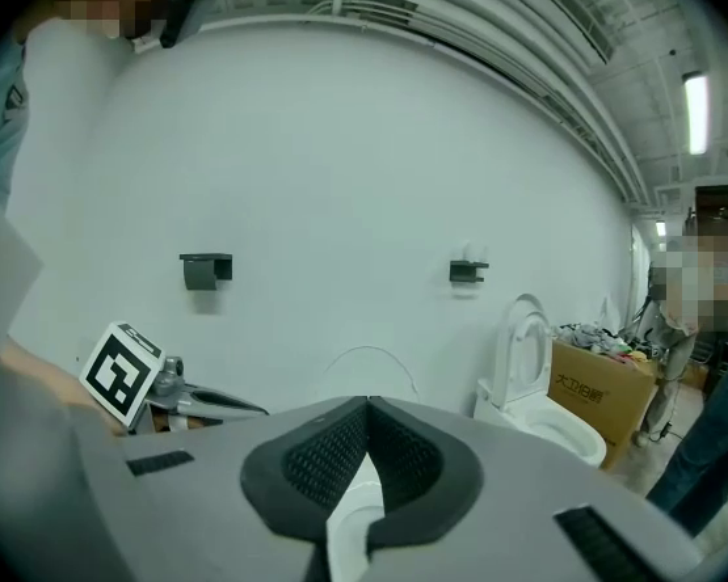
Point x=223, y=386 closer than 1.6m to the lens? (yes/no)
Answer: Yes.
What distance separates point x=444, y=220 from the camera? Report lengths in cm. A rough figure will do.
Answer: 88
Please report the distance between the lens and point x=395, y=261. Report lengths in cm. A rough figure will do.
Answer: 85
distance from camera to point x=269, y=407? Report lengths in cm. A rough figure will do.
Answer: 79
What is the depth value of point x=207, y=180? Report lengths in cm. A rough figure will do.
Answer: 65
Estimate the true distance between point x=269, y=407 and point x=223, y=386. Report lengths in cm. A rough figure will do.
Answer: 23
